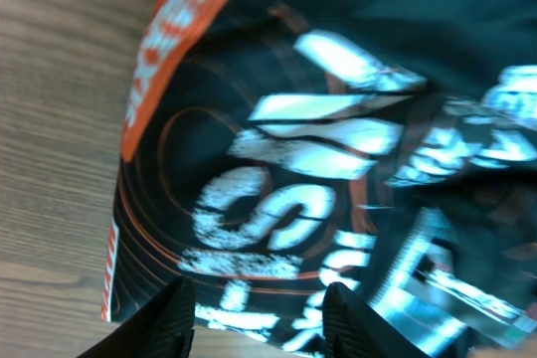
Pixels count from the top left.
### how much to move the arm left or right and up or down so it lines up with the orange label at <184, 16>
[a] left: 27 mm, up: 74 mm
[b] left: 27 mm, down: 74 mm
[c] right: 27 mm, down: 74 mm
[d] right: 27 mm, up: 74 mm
a

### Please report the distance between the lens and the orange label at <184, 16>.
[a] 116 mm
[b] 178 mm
a

